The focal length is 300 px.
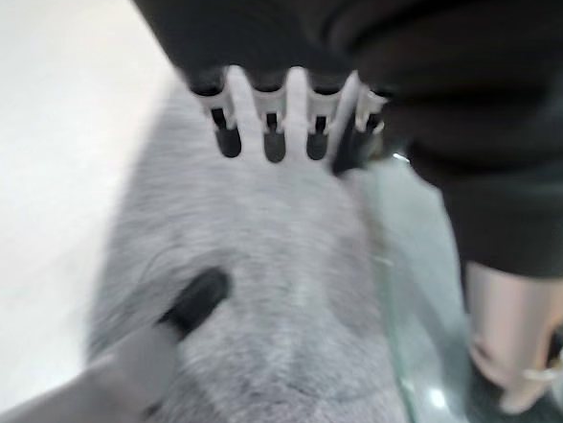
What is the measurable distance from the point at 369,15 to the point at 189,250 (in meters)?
0.601

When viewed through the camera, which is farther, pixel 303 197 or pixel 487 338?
pixel 303 197

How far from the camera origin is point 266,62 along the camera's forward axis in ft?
0.261

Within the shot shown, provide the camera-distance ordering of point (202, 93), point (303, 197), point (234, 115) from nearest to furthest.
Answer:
point (202, 93), point (234, 115), point (303, 197)

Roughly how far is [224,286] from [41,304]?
31.8 cm

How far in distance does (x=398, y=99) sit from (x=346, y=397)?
651 millimetres

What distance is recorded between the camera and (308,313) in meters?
0.619

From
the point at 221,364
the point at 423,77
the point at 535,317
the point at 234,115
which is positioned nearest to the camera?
the point at 423,77

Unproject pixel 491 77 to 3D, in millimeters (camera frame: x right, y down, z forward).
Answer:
(50, -32, 71)

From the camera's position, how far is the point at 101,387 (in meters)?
0.273

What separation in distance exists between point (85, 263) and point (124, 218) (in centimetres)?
10.6

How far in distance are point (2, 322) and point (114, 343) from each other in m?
0.191

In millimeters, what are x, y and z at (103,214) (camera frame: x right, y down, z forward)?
(-346, 7, 614)

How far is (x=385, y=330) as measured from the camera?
63.8 cm

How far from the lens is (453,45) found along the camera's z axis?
6.6 cm

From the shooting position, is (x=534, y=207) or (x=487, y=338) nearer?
(x=534, y=207)

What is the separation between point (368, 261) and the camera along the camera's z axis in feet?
2.209

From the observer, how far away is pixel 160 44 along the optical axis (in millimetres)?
76

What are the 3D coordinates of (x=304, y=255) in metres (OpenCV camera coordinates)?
(0.052, 0.096, 0.651)

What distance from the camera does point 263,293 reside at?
24.17 inches

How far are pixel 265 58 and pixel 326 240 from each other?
0.609 m

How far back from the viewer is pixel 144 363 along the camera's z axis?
1.120 ft
